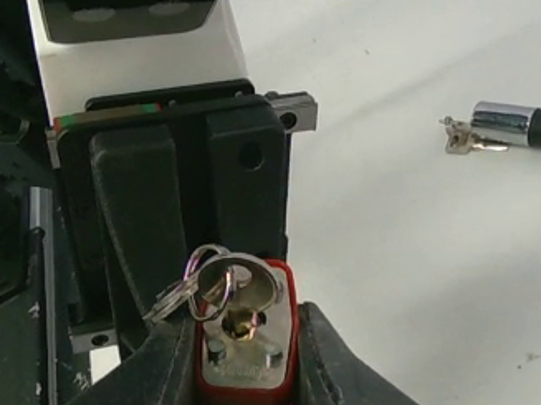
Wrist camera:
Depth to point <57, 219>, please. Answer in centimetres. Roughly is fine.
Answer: 61 cm
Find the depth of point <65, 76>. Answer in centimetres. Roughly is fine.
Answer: 17 cm
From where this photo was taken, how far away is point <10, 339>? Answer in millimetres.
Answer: 506 mm
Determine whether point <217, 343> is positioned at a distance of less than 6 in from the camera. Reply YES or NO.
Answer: YES
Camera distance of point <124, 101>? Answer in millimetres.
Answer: 180 mm
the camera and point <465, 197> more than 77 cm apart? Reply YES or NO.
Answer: NO
